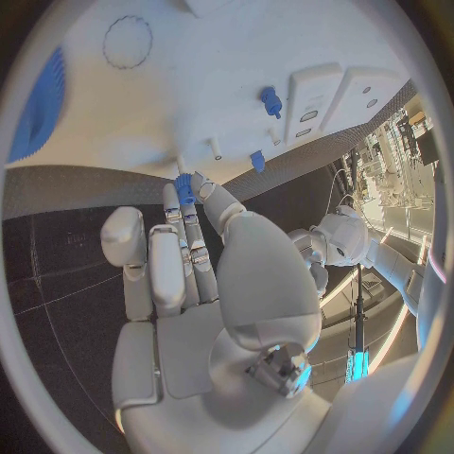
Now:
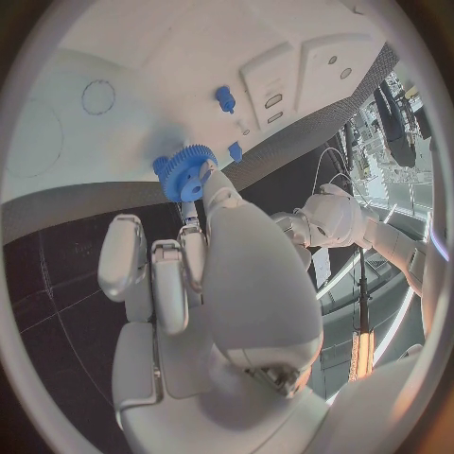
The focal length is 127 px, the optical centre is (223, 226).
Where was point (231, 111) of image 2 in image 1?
[277, 115]
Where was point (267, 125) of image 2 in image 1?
[294, 139]
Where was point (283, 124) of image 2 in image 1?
[304, 140]
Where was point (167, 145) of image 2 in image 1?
[193, 139]
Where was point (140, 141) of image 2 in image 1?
[163, 125]
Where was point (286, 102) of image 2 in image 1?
[317, 120]
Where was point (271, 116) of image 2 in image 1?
[301, 131]
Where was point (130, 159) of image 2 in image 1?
[145, 146]
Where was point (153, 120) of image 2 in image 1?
[187, 102]
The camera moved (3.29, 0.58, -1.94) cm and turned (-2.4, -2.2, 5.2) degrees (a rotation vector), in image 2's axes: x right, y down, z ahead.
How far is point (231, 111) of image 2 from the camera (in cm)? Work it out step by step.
Match in image 1: (277, 115)
Lens distortion: too large to triangulate
Estimated depth ~ 9.8 cm
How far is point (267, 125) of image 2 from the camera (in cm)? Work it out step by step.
Match in image 1: (294, 139)
Lens distortion: too large to triangulate
Estimated depth ~ 16.8 cm
